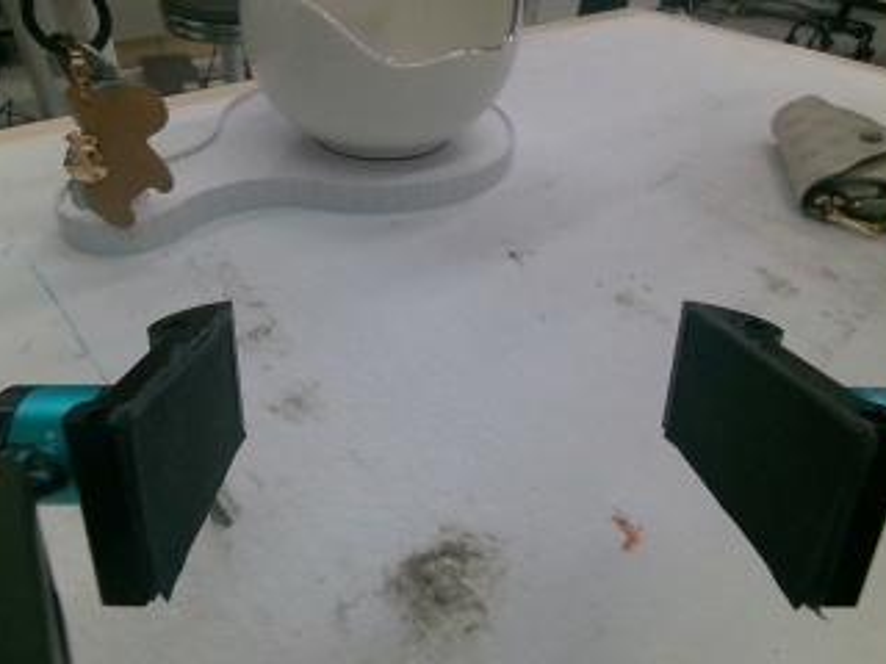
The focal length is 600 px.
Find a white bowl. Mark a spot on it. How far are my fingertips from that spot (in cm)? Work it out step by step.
Where the fingertips would meet: pixel (452, 372), depth ≈ 11.4 cm
White bowl: pixel (380, 76), depth ≈ 25.4 cm
Forward = object depth − fingertip depth = 25.4 − 11.4 = 14.0 cm
Right of the fingertips ≈ -1.9 cm
Down from the fingertips ≈ -11.6 cm
Distance = √(forward² + right² + down²) = √(14.0² + (-1.9)² + (-11.6)²) = 18.3 cm
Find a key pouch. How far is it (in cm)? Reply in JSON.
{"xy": [856, 156], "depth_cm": 30.4}
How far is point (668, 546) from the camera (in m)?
0.17
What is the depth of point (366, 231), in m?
0.28
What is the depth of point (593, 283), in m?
0.26
